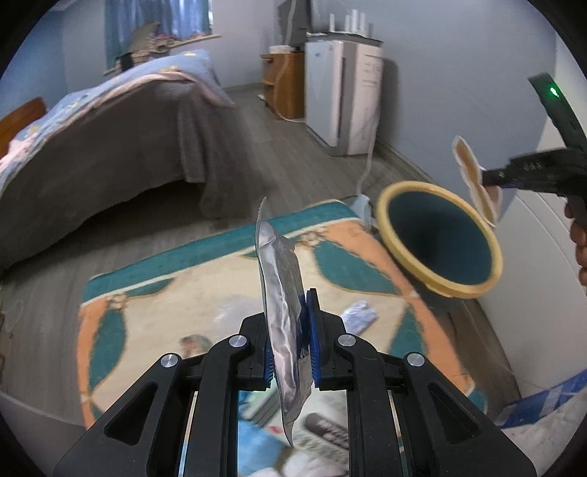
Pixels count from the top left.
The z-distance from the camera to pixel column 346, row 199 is 0.788 m.
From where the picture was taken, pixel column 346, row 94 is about 0.794 m away.
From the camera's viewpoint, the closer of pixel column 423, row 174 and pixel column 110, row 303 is pixel column 110, row 303.
